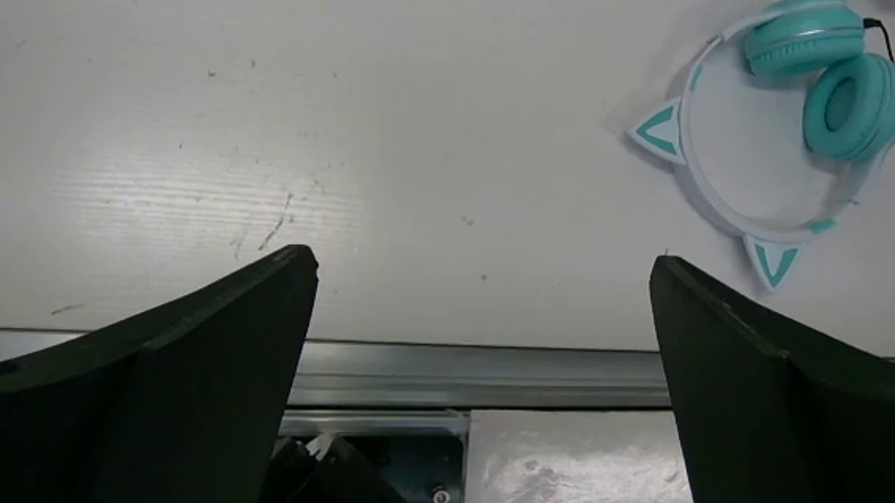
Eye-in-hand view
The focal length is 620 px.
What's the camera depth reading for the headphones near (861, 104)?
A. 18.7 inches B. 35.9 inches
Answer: A
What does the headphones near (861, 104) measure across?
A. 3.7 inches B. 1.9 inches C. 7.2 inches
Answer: C
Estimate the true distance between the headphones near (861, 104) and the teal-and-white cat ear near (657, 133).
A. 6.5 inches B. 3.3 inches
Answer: A
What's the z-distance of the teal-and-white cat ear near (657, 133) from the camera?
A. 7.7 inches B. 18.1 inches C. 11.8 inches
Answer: B
